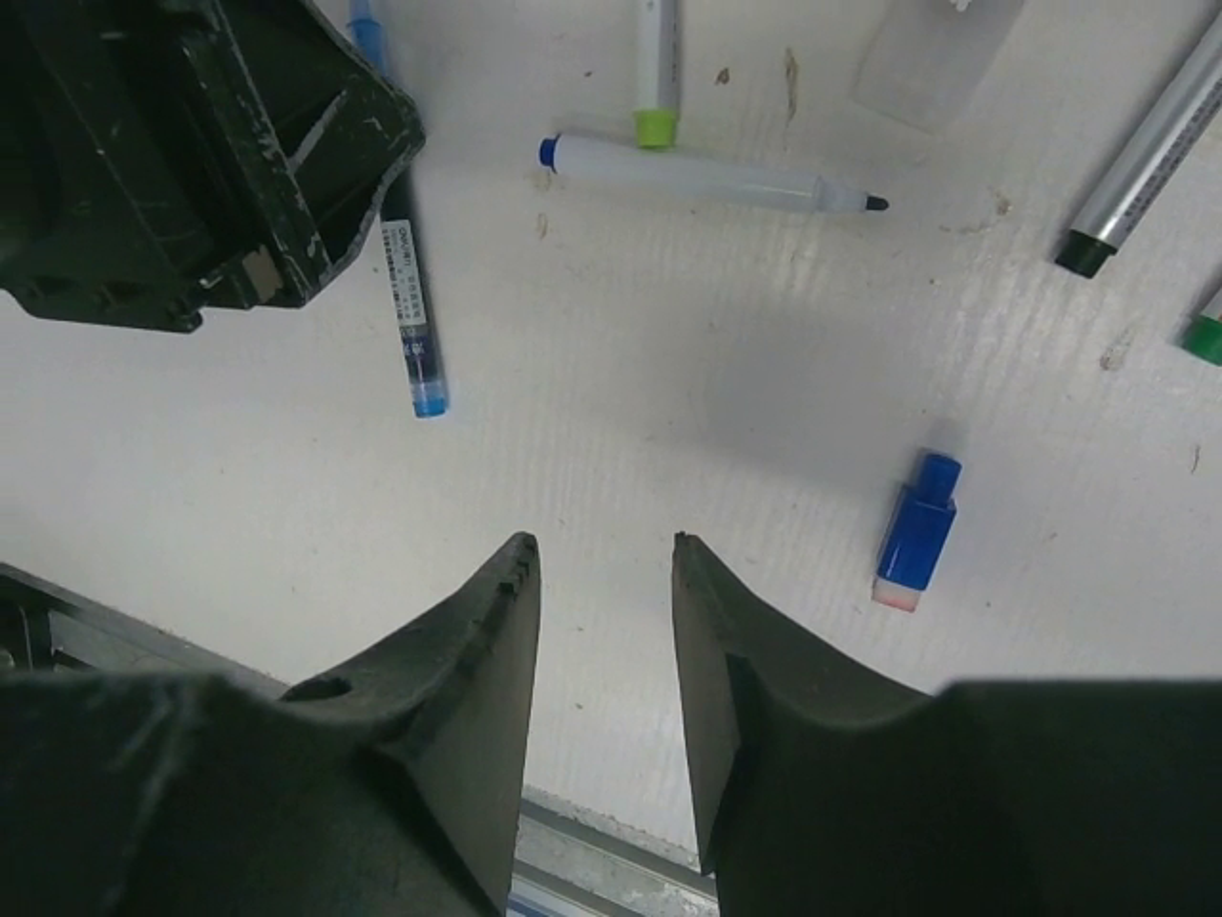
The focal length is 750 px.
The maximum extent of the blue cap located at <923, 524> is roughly 3.4 cm.
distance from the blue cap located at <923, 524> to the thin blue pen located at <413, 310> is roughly 15.3 cm
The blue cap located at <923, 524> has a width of 1.3 cm.
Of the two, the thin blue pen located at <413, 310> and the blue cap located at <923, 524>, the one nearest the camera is the blue cap.
